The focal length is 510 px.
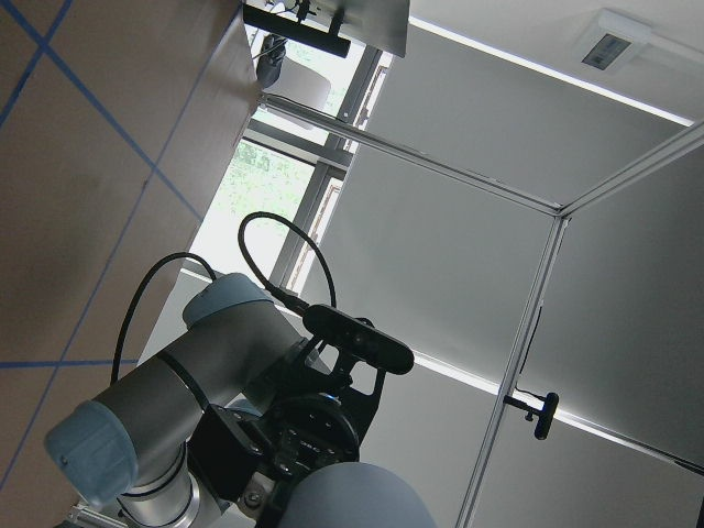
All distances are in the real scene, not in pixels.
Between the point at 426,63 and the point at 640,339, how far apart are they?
186.4 cm

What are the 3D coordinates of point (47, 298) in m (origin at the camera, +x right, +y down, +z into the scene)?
(-0.477, 0.051, 0.800)

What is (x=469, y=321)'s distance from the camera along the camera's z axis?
104.08 inches

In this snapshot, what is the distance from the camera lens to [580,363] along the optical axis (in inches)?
104.45

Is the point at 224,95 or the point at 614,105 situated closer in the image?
the point at 224,95

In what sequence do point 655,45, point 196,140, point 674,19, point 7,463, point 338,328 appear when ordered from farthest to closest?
point 655,45, point 674,19, point 196,140, point 7,463, point 338,328

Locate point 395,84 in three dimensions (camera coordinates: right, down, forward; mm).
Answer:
(235, -989, 2773)

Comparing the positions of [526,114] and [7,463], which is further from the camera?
[526,114]

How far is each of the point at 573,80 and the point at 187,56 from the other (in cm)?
248.6

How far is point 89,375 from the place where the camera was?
1.052m

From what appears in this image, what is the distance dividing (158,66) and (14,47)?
0.323m

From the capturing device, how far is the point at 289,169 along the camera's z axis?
2987 mm

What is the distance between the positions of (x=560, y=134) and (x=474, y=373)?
1.364 m

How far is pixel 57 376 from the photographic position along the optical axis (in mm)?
920

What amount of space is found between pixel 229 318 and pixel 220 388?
0.065 meters

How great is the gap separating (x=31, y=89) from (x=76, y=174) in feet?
0.549

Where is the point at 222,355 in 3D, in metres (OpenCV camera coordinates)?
(-0.120, 0.083, 0.472)

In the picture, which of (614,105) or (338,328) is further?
(614,105)

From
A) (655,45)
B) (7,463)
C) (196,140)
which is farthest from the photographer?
(655,45)

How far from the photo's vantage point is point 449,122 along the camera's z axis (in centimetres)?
275.6

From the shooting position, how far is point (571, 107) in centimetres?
277.9

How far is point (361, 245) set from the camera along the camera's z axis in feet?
8.777

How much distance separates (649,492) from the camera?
2570 millimetres
